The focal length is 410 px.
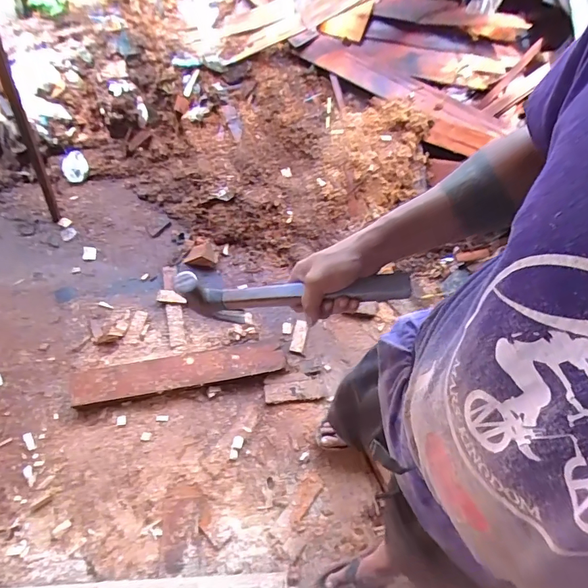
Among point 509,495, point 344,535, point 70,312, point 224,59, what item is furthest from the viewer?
point 224,59

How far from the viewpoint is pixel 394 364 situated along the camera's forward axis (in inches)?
20.85

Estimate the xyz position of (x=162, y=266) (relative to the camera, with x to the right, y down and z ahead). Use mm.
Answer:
(-507, -108, 1589)

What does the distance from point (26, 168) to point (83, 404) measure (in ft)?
3.862

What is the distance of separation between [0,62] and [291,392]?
139.2cm

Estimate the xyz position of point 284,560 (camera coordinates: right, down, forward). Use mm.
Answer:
(-26, 724, 1122)

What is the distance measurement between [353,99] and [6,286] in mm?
1521

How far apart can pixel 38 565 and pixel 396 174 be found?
1631 millimetres

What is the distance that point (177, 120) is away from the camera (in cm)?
173.7

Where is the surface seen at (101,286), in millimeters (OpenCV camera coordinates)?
(-731, -29, 1569)

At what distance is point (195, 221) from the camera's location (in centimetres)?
163.8

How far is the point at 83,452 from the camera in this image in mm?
1269

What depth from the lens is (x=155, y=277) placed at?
156.6 centimetres

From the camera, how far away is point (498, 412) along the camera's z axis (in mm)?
279

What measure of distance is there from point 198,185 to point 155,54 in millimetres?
644

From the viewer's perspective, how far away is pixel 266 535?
115.3 centimetres

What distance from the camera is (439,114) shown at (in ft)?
5.005

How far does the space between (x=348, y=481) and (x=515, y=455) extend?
1061 millimetres

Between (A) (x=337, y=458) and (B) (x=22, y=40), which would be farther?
(B) (x=22, y=40)

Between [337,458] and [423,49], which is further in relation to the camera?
[423,49]

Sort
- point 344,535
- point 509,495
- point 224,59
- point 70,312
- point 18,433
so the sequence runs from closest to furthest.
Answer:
point 509,495 → point 344,535 → point 18,433 → point 70,312 → point 224,59

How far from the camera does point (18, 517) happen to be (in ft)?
3.859

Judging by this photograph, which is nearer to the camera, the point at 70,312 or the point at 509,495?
the point at 509,495
